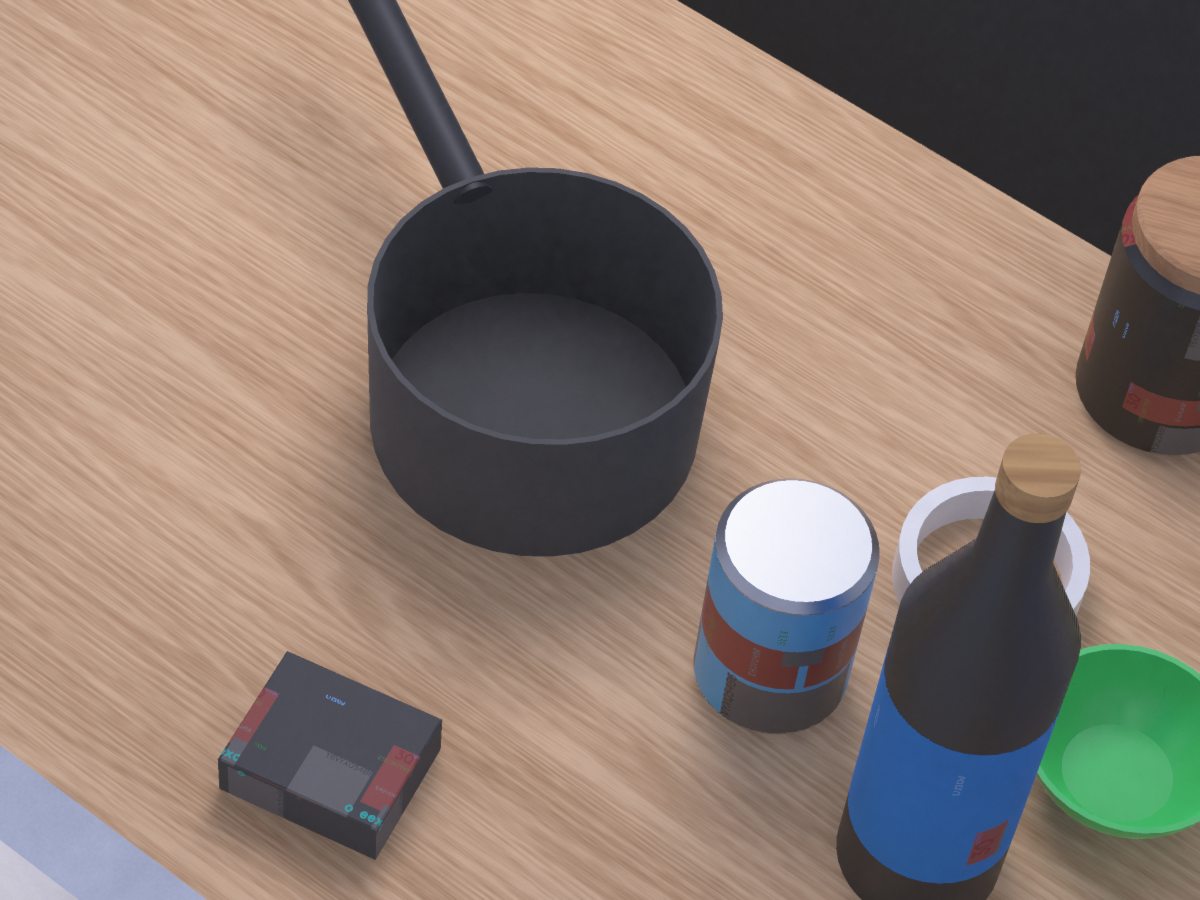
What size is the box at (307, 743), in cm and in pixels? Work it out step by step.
Physical size: about 8.3 cm
Endpoints: (246, 716), (414, 792)
Apparent size = sqrt((414 - 246)^2 + (792 - 716)^2) = 184 px
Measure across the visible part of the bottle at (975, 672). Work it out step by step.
Physical size: about 7.5 cm
Endpoints: (887, 648), (1064, 697)
Apparent size = sqrt((1064 - 887)^2 + (697 - 648)^2) = 184 px
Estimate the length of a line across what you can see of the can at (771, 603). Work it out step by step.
Physical size: about 7.2 cm
Endpoints: (705, 590), (863, 622)
Apparent size = sqrt((863 - 705)^2 + (622 - 590)^2) = 161 px
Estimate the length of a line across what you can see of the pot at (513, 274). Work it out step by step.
Physical size: about 16.6 cm
Endpoints: (368, 282), (711, 265)
Apparent size = sqrt((711 - 368)^2 + (282 - 265)^2) = 343 px
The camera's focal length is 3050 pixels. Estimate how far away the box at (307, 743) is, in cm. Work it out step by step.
Distance from the camera = focal length * physical size / apparent size = 3050 * 8.3 / 184 = 137.6 cm
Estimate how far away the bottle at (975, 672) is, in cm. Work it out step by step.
Distance from the camera = focal length * physical size / apparent size = 3050 * 7.5 / 184 = 124.3 cm
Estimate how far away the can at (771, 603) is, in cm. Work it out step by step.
Distance from the camera = focal length * physical size / apparent size = 3050 * 7.2 / 161 = 136.4 cm
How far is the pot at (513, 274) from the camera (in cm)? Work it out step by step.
Distance from the camera = focal length * physical size / apparent size = 3050 * 16.6 / 343 = 147.6 cm
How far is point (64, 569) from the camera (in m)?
1.46
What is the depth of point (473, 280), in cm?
155.6
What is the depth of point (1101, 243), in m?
1.97
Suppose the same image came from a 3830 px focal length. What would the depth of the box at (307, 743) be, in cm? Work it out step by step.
Distance from the camera = focal length * physical size / apparent size = 3830 * 8.3 / 184 = 172.8 cm
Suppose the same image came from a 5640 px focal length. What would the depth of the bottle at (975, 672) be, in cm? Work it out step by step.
Distance from the camera = focal length * physical size / apparent size = 5640 * 7.5 / 184 = 229.9 cm
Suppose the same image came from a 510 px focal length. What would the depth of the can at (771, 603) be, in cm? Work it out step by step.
Distance from the camera = focal length * physical size / apparent size = 510 * 7.2 / 161 = 22.8 cm
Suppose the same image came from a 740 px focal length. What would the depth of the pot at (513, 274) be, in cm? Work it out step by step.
Distance from the camera = focal length * physical size / apparent size = 740 * 16.6 / 343 = 35.8 cm
